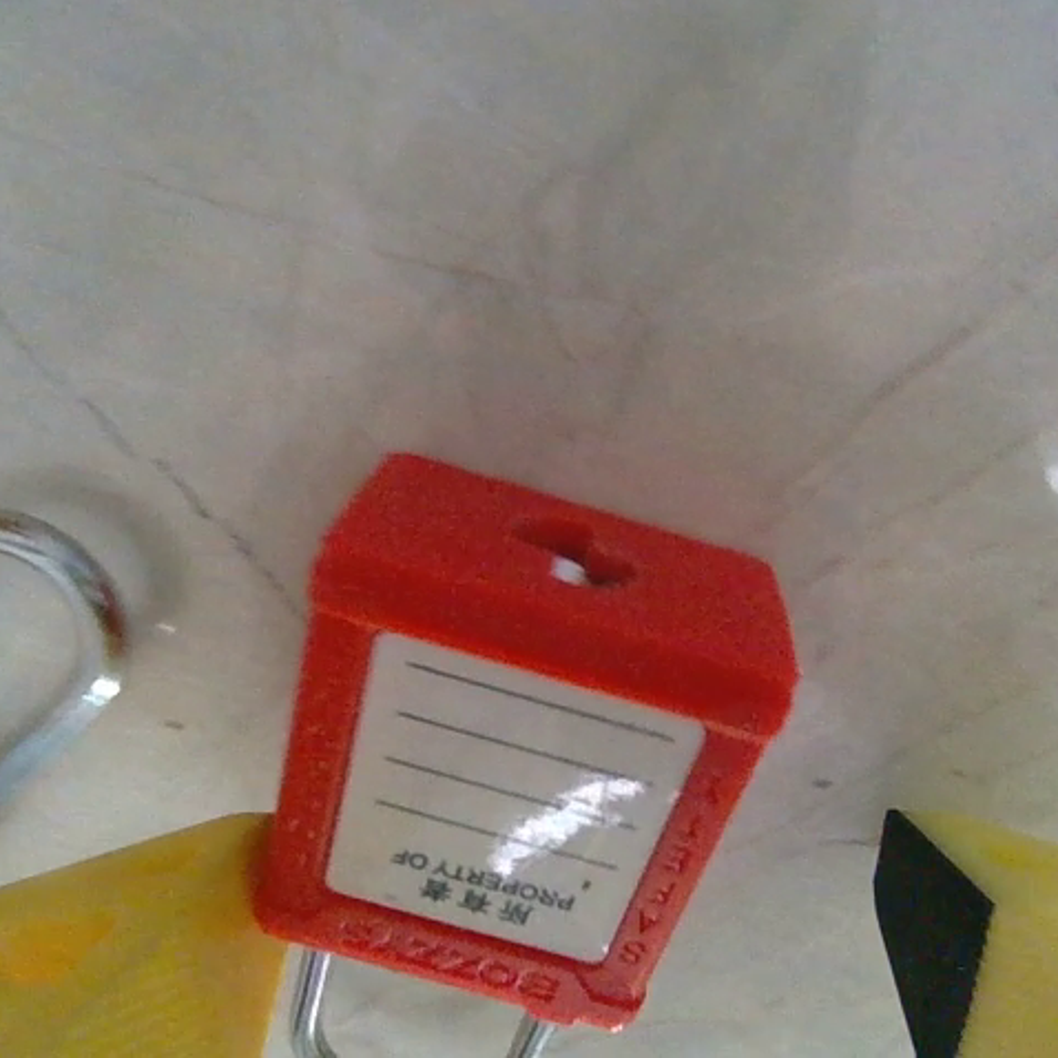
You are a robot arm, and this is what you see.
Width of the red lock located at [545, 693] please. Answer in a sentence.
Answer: The red lock located at [545, 693] is approximately 1.4 inches in width.
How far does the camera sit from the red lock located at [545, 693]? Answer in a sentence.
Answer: Looking through the camera, the red lock located at [545, 693] is about 2.6 inches away.
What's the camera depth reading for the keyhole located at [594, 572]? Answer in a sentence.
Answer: The camera is separated from the keyhole located at [594, 572] by 2.9 inches.
